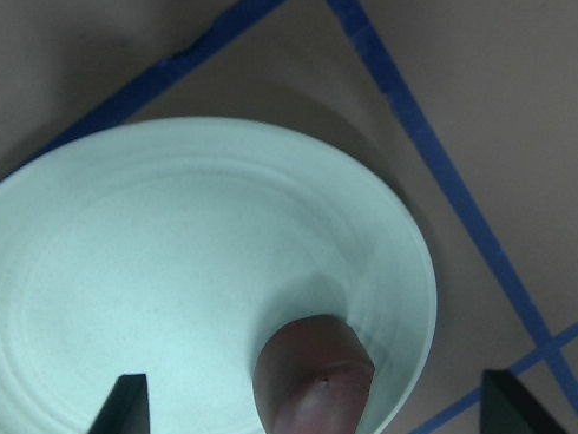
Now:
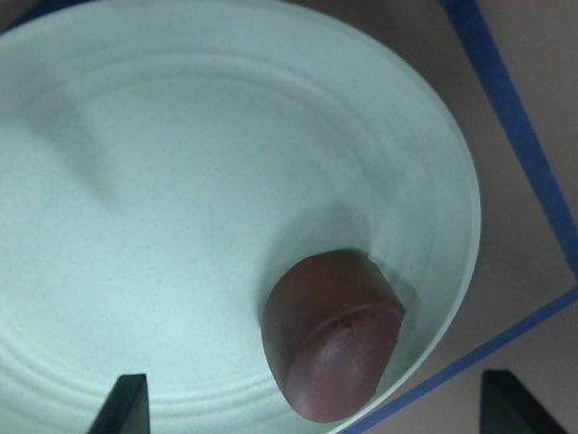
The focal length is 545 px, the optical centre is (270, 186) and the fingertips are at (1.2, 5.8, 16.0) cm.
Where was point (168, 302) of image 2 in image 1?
[172, 359]
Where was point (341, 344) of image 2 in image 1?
[319, 396]
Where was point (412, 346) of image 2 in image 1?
[385, 400]
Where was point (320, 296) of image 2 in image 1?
[302, 354]
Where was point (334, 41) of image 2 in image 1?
[308, 150]
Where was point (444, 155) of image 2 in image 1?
[402, 236]
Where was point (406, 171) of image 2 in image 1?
[373, 249]
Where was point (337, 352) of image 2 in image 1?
[316, 403]
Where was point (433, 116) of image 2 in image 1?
[390, 206]
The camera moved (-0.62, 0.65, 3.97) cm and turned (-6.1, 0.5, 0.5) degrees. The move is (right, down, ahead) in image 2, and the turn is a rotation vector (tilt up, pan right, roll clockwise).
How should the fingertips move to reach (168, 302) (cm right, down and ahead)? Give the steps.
Same point in image 1: (172, 359)
Lens distortion: small
With the camera's turn undone = (172, 359) rotated by (6.1, -0.5, -0.5) degrees = (171, 298)
Disparity in y = 298 − 302 = -4 px, too small to triangulate
Estimated depth ≈ 20.5 cm
Right of the camera = (x − centre x) × depth ÷ focal length = (168 − 270) × 20.5 ÷ 545 = -3.8 cm
Down from the camera = (y − centre y) × depth ÷ focal length = (302 − 186) × 20.5 ÷ 545 = 4.4 cm
From the fingertips = (right, down, depth) − fingertips = (-3.8, 4.4, 20.5) − (1.2, 5.8, 16.0) = (-5.0, -1.4, 4.5) cm
Between the fingers? no
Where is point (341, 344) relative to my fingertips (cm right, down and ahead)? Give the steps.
Same point in image 1: (319, 396)
Lens distortion: small
With the camera's turn undone = (319, 396) rotated by (6.1, -0.5, -0.5) degrees = (314, 331)
Disparity in x = 314 − 341 = -27 px
Pixels from centre = 314 − 270 = 44 px
Depth = (focal length × move right − pixels from centre × move ahead) ÷ disparity = (545 × (-0.62) − 44 × 3.97) ÷ (-27) = (-337.9 − 174.68) ÷ (-27) = -512.58 ÷ (-27) = 19.0 cm
Right of the camera = (x − centre x) × depth ÷ focal length = (341 − 270) × 19.0 ÷ 545 = 2.5 cm
Down from the camera = (y − centre y) × depth ÷ focal length = (344 − 186) × 19.0 ÷ 545 = 5.5 cm
From the fingertips = (right, down, depth) − fingertips = (2.5, 5.5, 19.0) − (1.2, 5.8, 16.0) = (1.3, -0.3, 3.0) cm
Between the fingers? no
